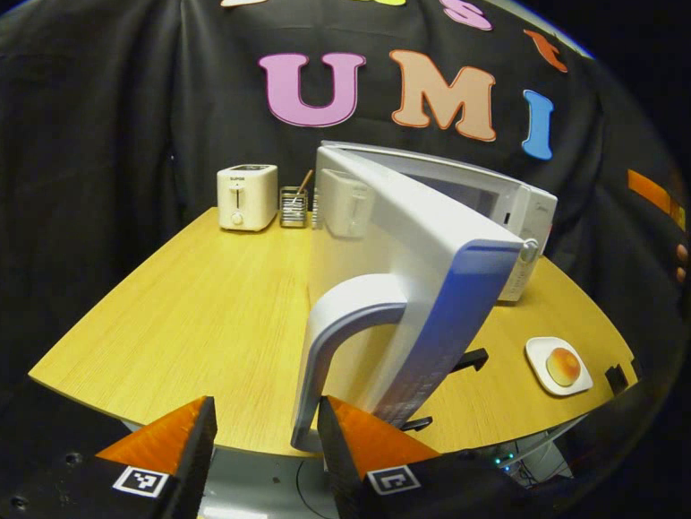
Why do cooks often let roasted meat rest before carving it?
Resting helps the meat hold on to its juices, so less runs out when it is cut.
Find the distance between the cream toaster at pixel <246, 196> and the curved door handle at pixel <343, 329>.
600 mm.
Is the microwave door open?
Yes, the microwave door is swung open towards you.
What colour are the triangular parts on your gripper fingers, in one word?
Orange
Between point <341, 413> and the wooden table at pixel <195, 311>, how far is it?
337 mm.
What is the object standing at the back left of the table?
A cream toaster.
